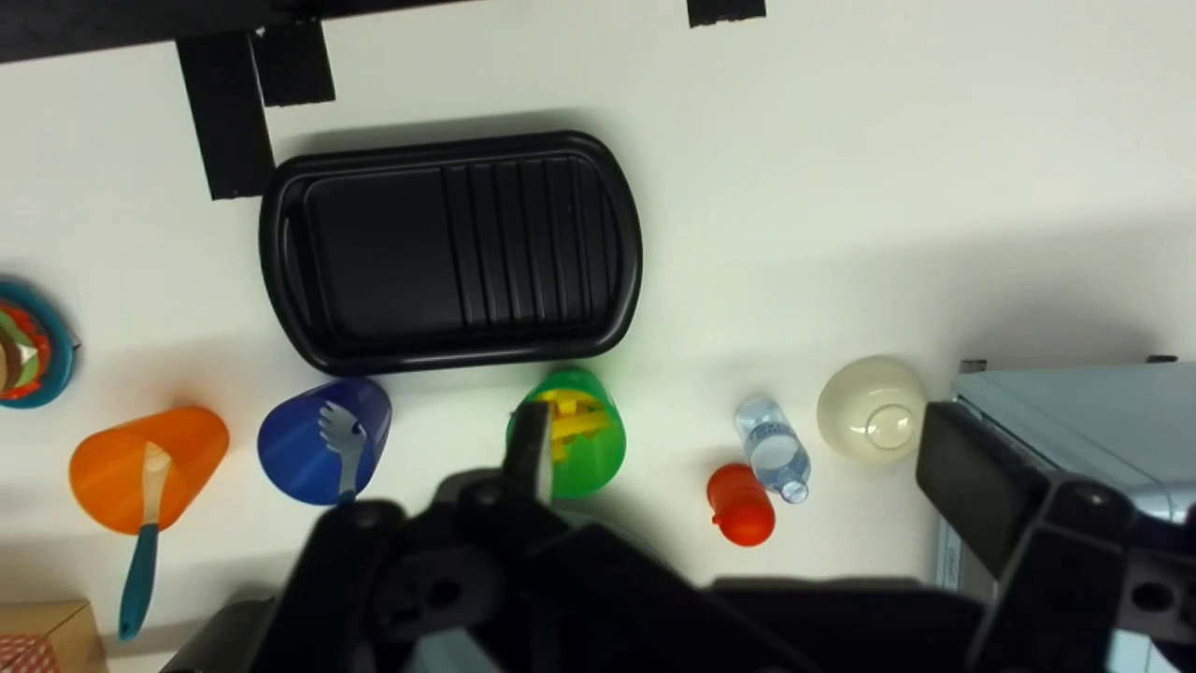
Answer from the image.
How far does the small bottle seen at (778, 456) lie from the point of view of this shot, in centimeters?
about 43 cm
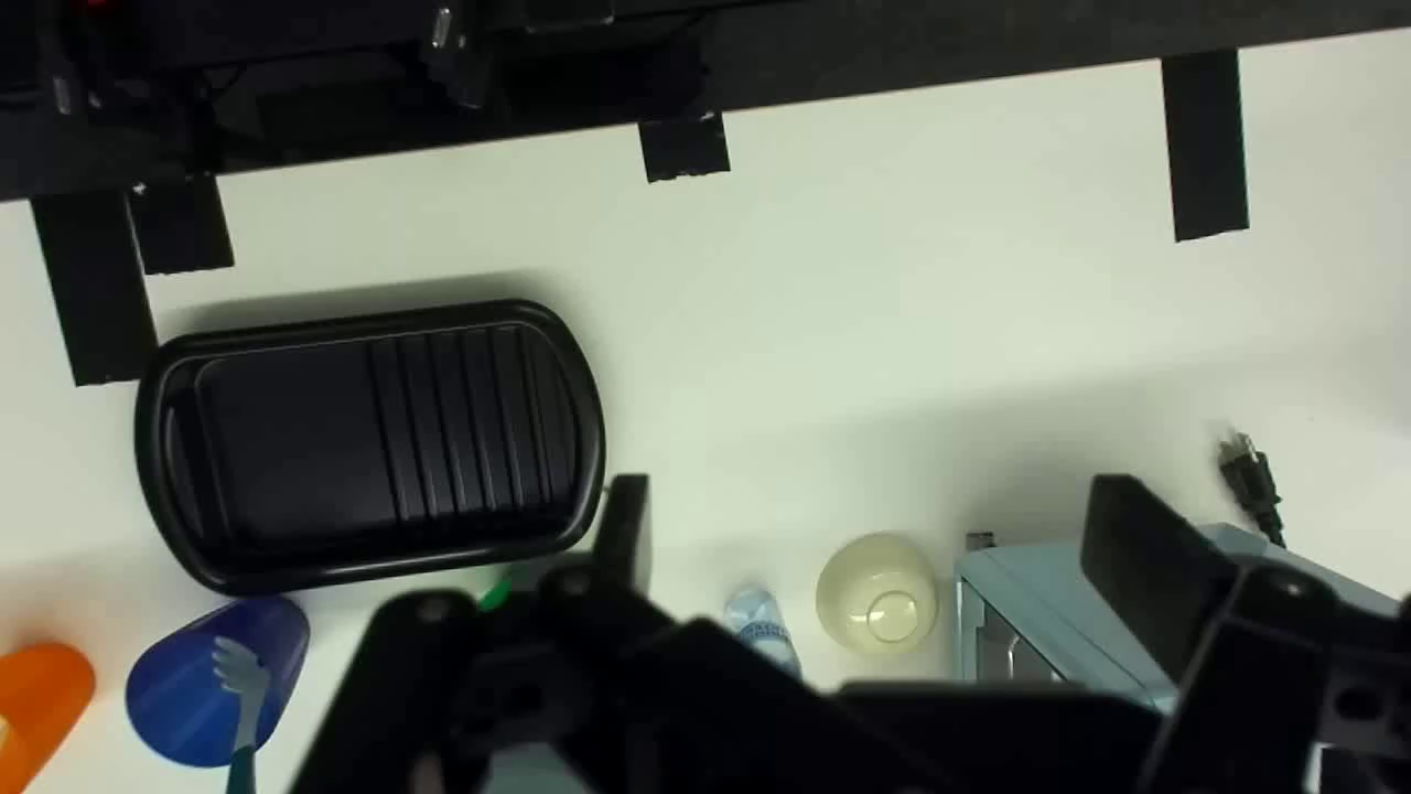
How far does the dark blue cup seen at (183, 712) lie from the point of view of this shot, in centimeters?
about 45 cm
